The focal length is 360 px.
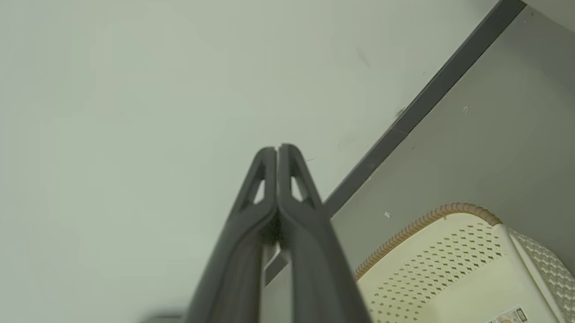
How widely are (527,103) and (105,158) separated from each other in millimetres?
730

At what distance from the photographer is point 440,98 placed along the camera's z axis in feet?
2.266

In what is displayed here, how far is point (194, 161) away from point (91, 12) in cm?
34.0

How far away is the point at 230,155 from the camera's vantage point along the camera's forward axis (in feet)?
2.430

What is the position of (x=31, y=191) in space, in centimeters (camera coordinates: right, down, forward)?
(-54.6, 6.6, 73.3)

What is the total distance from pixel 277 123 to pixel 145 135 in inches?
9.97

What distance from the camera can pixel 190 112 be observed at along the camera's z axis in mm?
649

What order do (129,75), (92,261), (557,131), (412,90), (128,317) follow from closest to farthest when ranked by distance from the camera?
(557,131) < (129,75) < (412,90) < (92,261) < (128,317)

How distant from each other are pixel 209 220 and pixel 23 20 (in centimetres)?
57.0

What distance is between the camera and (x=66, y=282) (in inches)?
38.77

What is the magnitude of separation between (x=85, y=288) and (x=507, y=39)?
3.918 ft

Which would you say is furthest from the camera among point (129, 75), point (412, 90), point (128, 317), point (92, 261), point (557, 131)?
point (128, 317)

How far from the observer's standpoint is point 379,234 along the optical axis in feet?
2.409

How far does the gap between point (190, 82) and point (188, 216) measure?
0.386 meters

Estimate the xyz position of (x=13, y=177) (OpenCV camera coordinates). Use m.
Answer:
(-0.531, 0.033, 0.661)

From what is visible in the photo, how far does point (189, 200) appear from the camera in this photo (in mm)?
826

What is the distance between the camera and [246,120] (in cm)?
68.2

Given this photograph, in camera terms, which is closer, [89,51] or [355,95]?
[89,51]

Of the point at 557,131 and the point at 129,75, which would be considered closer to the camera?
the point at 557,131

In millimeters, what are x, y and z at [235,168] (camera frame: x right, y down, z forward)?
(-109, 14, 768)

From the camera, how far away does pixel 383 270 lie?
0.542m

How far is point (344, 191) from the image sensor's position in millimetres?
837

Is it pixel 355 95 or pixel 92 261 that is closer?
pixel 355 95
